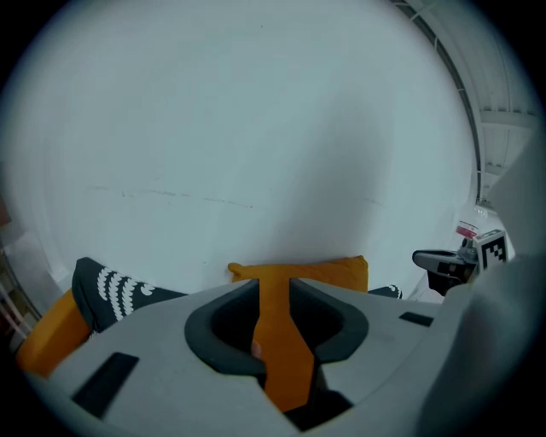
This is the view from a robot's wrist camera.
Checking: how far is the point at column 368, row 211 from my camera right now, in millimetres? Roughly 332 millimetres
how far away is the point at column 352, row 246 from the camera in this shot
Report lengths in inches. Roughly 14.2 inches
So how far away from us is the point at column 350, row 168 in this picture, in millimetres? Roughly 283 millimetres
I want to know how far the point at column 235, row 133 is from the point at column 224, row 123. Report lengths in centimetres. Roughly 3.1 centimetres
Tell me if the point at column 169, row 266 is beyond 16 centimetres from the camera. Yes
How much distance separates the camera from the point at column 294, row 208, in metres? Roughly 0.291 metres
